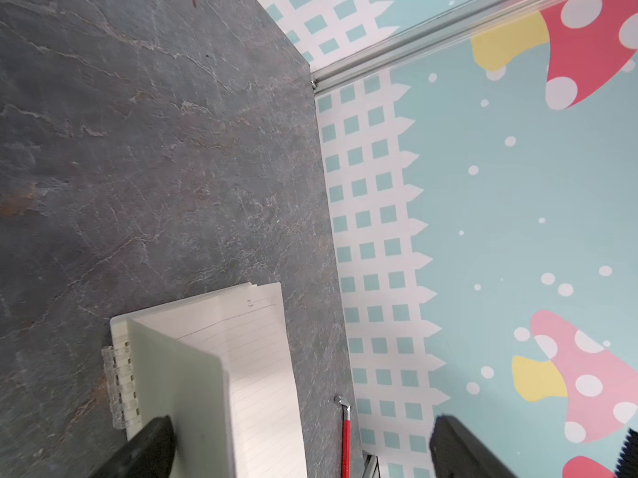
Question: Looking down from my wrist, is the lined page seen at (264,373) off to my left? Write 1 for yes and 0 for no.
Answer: 1

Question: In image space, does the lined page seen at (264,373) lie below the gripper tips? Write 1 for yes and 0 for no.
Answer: 0

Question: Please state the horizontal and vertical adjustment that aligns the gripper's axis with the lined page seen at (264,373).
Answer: left by 0.033 metres / down by 0.148 metres

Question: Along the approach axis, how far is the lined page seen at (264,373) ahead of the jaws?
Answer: 0.171 metres

